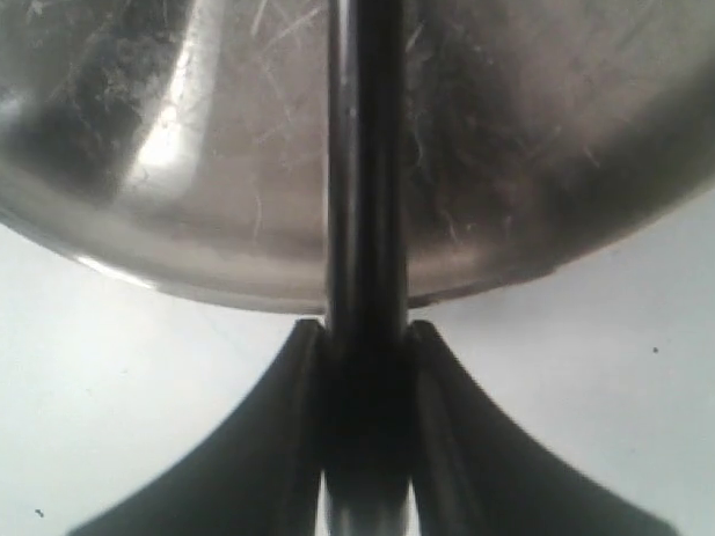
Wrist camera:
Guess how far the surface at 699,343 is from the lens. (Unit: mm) 133 millimetres.
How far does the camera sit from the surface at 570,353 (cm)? 13.9 centimetres.
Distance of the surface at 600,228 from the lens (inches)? 5.0 inches.
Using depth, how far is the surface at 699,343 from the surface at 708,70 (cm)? 6.0 centimetres.
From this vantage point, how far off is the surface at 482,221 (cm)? 13.1 centimetres.
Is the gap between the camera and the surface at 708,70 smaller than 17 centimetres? Yes.
